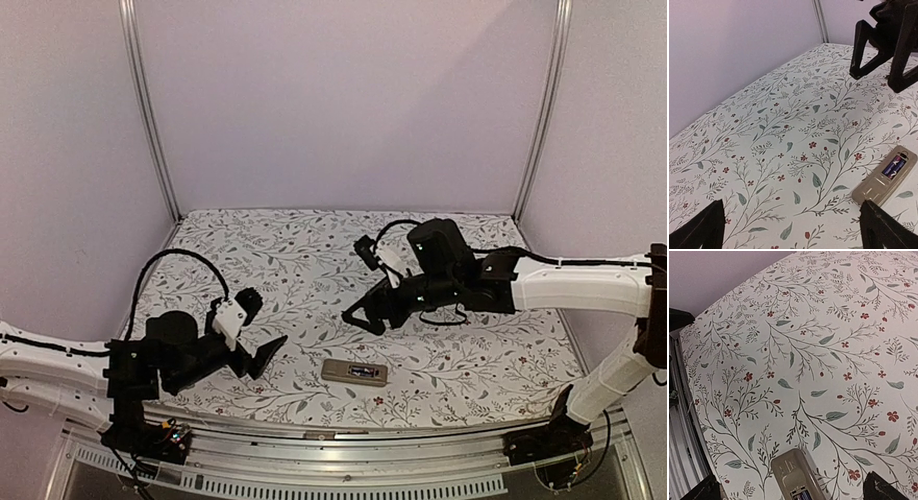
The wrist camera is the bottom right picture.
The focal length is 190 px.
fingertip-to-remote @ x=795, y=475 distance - 0.151 meters
